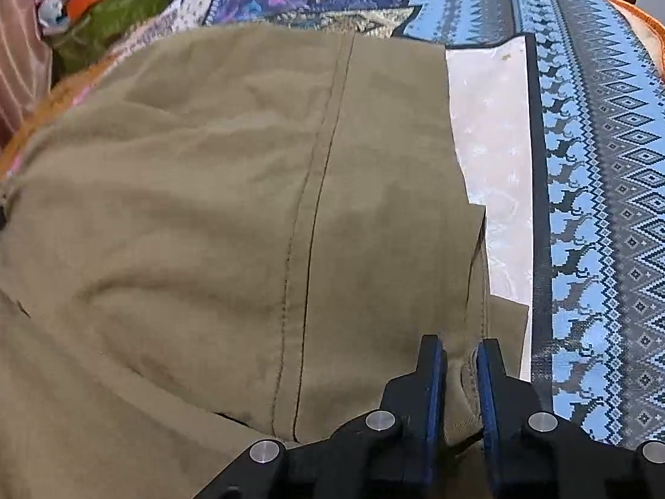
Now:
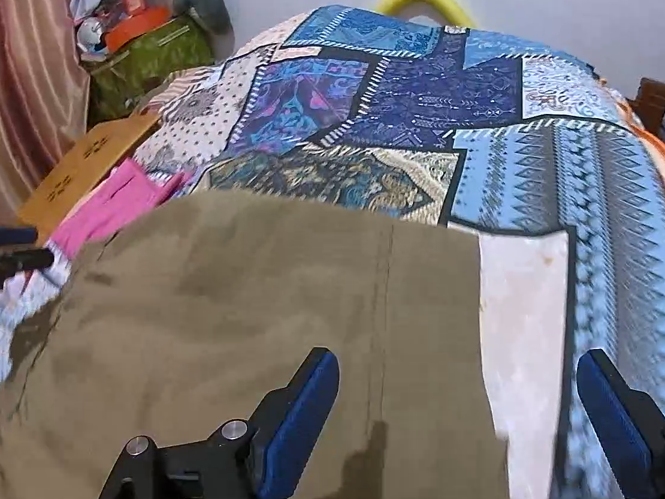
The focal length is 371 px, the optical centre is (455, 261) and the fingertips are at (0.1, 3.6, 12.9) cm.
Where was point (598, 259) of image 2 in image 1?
[561, 59]
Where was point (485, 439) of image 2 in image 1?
[456, 201]
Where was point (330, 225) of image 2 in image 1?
[286, 43]
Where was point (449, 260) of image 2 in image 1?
[405, 56]
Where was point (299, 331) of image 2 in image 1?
[254, 123]
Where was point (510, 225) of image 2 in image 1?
[465, 41]
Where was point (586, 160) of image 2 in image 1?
out of view
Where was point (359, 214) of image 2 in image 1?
[314, 33]
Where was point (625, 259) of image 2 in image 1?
[590, 61]
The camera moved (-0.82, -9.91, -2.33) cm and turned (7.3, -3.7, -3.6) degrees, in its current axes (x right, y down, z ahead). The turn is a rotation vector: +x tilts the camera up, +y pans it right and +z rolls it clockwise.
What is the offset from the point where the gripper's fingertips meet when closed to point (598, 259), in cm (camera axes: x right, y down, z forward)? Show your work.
In image 1: (561, 59)
Lens distortion: too large to triangulate
Depth by eye ≈ 24.4 cm
Right of the camera ≈ 10.0 cm
Down from the camera ≈ -0.1 cm
Offset = (right, down, depth) − fingertips = (10.0, -0.1, 24.4) − (0.1, 3.6, 12.9) = (9.9, -3.7, 11.5) cm
Would the fingertips close on that exact spot? no
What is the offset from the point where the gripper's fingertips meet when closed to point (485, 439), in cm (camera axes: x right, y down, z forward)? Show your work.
In image 1: (456, 201)
Lens distortion: too large to triangulate
Depth by eye ≈ 17.6 cm
Right of the camera ≈ 1.6 cm
Down from the camera ≈ 9.2 cm
Offset = (right, down, depth) − fingertips = (1.6, 9.2, 17.6) − (0.1, 3.6, 12.9) = (1.5, 5.6, 4.7) cm
Would the fingertips close on that exact spot? no
